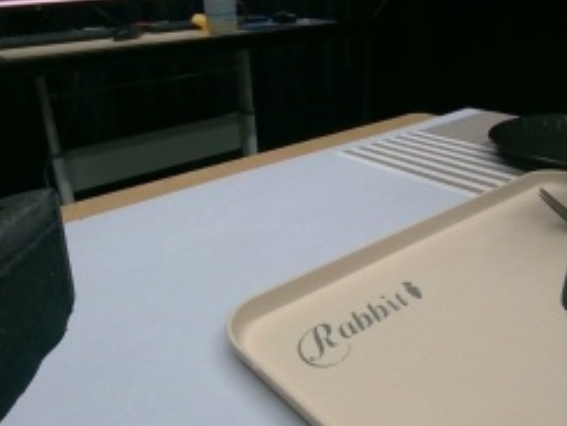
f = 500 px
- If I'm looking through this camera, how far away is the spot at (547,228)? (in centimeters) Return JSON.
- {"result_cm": 40.0}
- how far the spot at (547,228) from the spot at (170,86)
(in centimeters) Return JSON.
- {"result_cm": 179.0}
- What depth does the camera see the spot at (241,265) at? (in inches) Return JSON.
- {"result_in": 14.9}
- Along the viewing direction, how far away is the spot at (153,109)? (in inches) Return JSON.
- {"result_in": 78.1}
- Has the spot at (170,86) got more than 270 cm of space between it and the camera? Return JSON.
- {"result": false}
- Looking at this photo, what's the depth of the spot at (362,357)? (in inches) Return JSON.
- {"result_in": 10.7}
